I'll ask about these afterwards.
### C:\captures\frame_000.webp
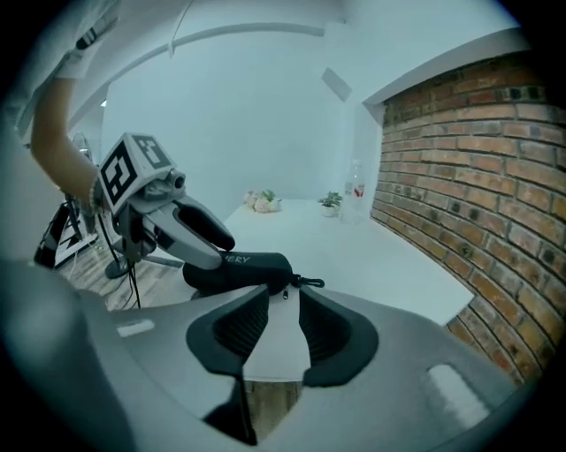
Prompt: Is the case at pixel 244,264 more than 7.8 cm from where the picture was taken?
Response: Yep.

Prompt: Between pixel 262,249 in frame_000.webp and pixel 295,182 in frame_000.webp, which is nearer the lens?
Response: pixel 262,249 in frame_000.webp

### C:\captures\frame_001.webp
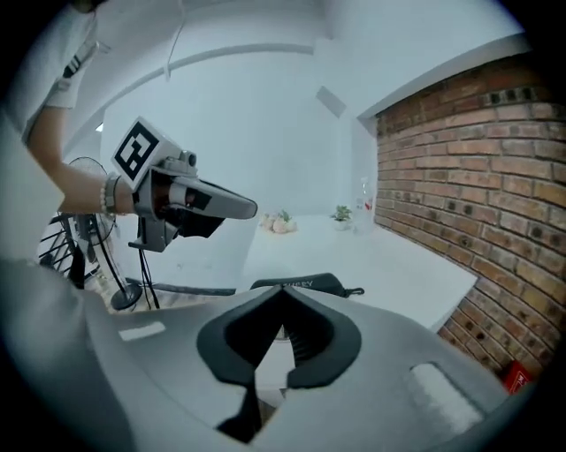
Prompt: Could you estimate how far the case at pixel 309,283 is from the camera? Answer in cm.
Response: Maybe 19 cm.

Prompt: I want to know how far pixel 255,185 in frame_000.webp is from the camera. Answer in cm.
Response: Depth: 86 cm.

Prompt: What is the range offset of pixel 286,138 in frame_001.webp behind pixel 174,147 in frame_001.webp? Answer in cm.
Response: Looks like 68 cm.

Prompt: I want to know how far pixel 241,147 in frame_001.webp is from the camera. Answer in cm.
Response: 80 cm from the camera.

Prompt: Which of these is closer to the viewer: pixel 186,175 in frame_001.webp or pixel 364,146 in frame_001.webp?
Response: It looks like pixel 186,175 in frame_001.webp is nearer.

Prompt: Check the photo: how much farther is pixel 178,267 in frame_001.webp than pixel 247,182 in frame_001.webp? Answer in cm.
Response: It's 15 cm farther away.

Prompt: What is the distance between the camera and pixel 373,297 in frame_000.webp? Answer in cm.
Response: The camera is 17 cm from pixel 373,297 in frame_000.webp.

